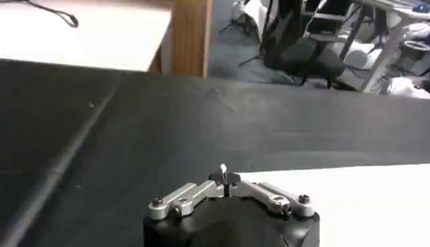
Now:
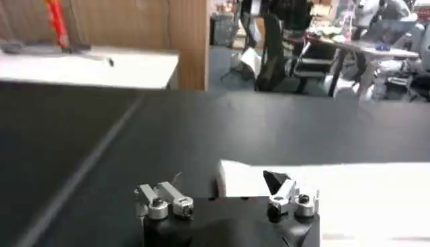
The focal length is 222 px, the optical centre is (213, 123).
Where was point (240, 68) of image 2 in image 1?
[242, 20]
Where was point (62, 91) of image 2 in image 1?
out of view
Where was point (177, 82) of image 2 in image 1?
[171, 42]
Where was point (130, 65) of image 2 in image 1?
[103, 25]
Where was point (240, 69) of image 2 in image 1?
[242, 22]
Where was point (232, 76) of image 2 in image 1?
[233, 30]
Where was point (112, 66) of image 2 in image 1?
[76, 26]
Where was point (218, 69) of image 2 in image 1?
[218, 22]
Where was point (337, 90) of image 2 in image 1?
[349, 52]
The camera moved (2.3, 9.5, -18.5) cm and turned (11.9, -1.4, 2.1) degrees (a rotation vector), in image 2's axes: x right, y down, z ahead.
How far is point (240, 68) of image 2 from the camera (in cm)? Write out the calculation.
In image 1: (242, 20)
Lens distortion: small
With the camera's turn undone = (242, 20) rotated by (-11.9, 1.4, -2.1) degrees = (243, 71)
Disparity in x = 243 - 240 = 3 px, too small to triangulate
Depth: about 393.9 cm
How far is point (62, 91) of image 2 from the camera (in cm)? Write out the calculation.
In image 1: out of view, so can't triangulate
Depth: about 56.5 cm
